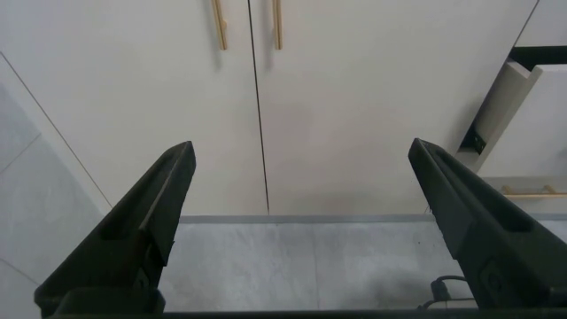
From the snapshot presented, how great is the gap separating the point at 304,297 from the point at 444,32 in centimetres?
58.4

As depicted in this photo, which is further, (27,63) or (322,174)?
(322,174)

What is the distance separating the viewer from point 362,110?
0.483 metres

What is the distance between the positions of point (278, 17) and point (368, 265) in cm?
59.3

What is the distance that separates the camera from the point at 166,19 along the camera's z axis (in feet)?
1.255

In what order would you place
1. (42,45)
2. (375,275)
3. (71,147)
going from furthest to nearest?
(375,275)
(71,147)
(42,45)

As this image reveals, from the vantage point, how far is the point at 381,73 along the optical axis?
437 mm

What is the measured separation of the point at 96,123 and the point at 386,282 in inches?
27.46

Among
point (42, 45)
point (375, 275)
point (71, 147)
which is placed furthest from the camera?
point (375, 275)

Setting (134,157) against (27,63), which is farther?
(134,157)

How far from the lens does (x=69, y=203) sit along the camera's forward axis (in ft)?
1.859

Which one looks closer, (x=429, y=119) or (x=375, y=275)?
(x=429, y=119)

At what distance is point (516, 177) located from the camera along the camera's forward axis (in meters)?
0.600

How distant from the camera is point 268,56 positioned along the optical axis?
41.7 centimetres

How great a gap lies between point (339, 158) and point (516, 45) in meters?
0.313

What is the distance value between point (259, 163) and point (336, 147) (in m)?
0.151

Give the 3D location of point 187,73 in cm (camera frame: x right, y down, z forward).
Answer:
(-14.4, -13.3, 43.5)

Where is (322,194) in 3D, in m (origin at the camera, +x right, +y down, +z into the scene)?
(0.088, 0.073, 0.633)

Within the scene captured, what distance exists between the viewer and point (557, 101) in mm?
471

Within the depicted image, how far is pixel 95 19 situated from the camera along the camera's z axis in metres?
0.383

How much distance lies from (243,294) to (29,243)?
0.421m

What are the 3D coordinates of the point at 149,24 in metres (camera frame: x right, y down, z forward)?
(-0.180, -0.184, 0.387)

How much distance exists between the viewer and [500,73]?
18.03 inches
